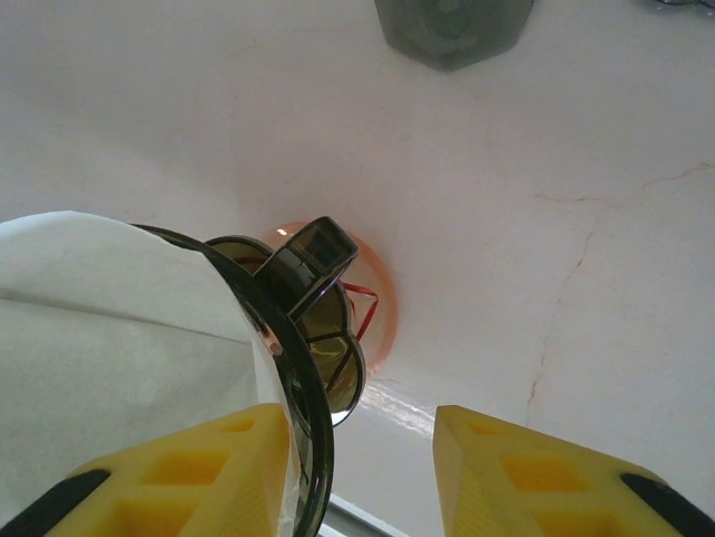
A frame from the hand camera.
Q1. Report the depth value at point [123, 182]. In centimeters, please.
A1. 29.1 cm

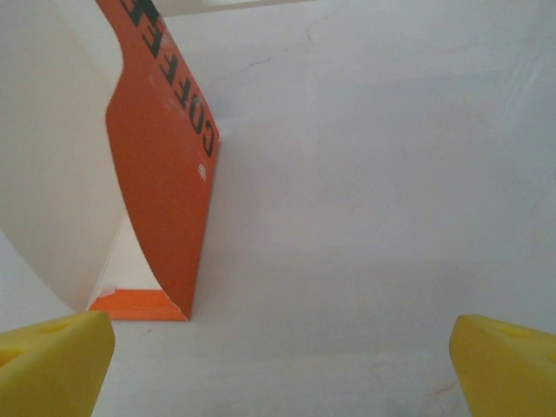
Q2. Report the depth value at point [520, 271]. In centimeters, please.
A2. 16.6 cm

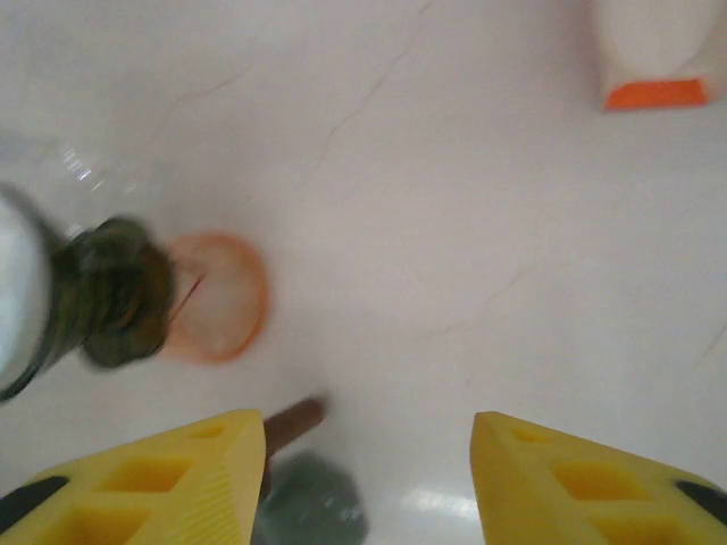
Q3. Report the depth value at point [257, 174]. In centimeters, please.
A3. 35.2 cm

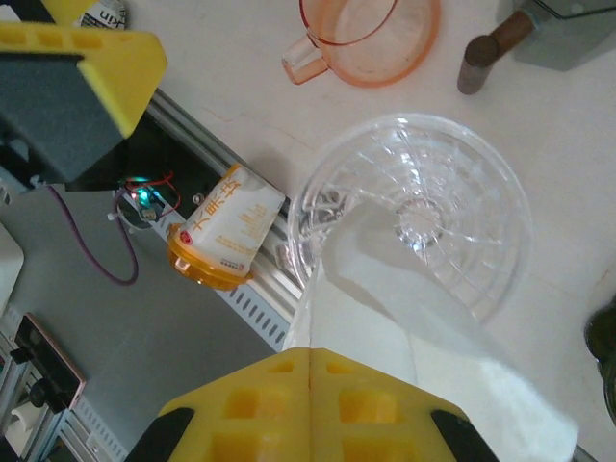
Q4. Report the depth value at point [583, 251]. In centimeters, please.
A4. 29.1 cm

